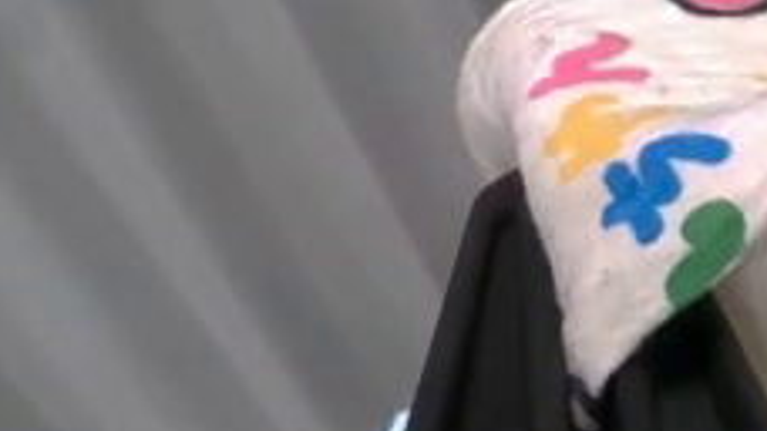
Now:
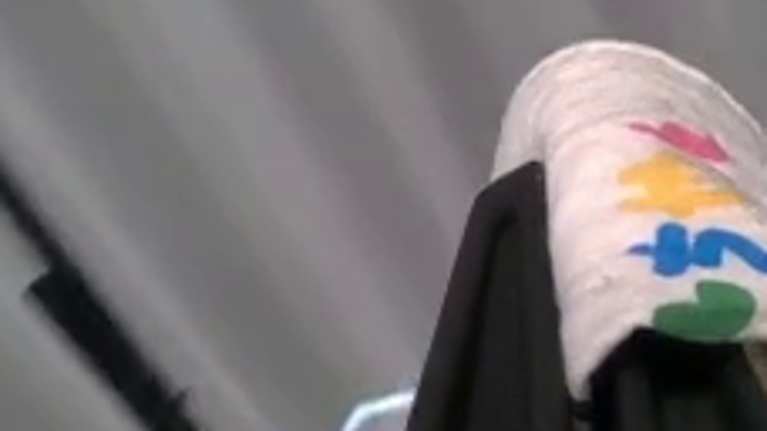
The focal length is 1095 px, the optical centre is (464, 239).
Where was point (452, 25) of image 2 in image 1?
[216, 156]
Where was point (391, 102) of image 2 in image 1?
[162, 237]
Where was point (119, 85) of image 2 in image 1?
out of view
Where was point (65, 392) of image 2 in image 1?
out of view
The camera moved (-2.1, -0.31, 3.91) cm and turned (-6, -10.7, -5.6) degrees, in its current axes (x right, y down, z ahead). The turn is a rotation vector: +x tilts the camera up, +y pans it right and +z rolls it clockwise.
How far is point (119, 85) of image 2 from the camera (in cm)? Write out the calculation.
In image 1: out of view, so can't triangulate
Depth ≈ 136.3 cm
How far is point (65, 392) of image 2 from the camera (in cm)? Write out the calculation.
In image 1: out of view, so can't triangulate
Depth ≈ 159.9 cm
